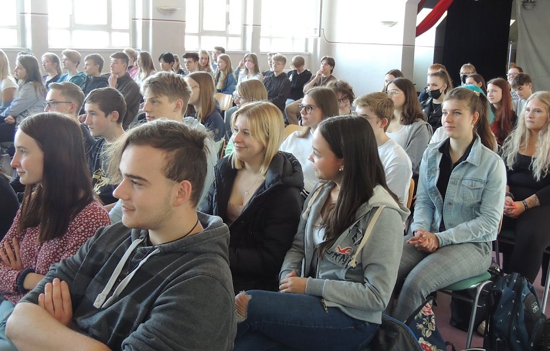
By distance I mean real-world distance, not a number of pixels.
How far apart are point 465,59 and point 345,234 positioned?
36.3ft

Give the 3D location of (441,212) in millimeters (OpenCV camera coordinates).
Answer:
(819, 183, 2721)

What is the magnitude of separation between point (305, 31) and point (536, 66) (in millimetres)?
5075

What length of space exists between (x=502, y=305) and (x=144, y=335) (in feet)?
5.00

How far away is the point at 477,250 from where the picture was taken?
2.48m

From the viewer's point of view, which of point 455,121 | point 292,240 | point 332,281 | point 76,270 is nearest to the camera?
point 76,270

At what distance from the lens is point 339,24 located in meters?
12.5

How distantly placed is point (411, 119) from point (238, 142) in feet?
6.71

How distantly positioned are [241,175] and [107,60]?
8.38 m

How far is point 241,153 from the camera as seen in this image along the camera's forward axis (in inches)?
92.4

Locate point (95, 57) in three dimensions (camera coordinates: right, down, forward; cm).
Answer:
(-207, -137, 641)

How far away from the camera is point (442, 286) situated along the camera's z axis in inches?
91.4

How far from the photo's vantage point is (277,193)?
7.02ft

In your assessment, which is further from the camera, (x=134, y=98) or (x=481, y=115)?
(x=134, y=98)

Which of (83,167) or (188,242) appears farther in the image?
(83,167)

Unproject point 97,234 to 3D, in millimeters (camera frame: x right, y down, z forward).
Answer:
(-488, 163, 1524)

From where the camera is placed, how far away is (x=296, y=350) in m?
1.79

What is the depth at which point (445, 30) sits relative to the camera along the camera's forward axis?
460 inches

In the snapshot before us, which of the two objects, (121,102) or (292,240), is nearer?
(292,240)

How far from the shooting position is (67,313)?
1413mm

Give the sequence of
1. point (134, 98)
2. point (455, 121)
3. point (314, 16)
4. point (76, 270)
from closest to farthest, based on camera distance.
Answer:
point (76, 270) → point (455, 121) → point (134, 98) → point (314, 16)

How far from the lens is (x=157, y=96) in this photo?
3.09m

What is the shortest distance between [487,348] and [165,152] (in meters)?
1.58
